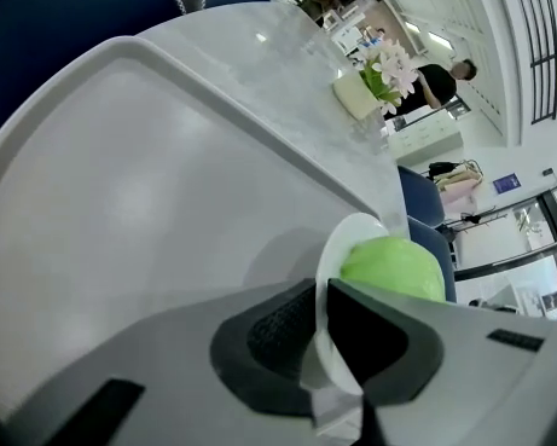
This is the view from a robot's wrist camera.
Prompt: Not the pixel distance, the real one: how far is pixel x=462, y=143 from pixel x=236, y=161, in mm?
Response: Best guess: 4440 millimeters.

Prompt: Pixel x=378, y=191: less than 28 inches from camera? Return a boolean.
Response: True

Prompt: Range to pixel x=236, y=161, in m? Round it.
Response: About 0.15 meters.

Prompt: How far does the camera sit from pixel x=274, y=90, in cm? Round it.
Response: 23 centimeters from the camera.

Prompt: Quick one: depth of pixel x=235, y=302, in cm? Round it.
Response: The camera is 13 centimeters from pixel x=235, y=302.

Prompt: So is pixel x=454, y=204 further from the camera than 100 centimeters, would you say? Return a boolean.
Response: True

